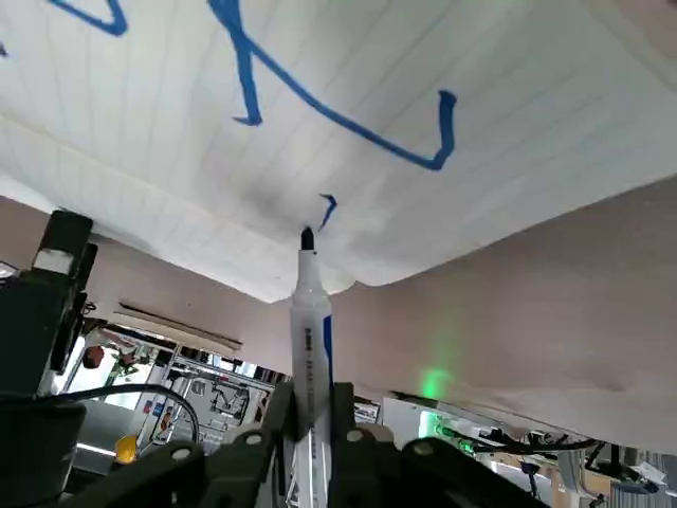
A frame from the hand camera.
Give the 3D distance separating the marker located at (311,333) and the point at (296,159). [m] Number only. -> 0.056
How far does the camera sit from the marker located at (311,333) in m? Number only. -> 0.133
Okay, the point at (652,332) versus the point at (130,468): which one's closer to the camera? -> point at (130,468)
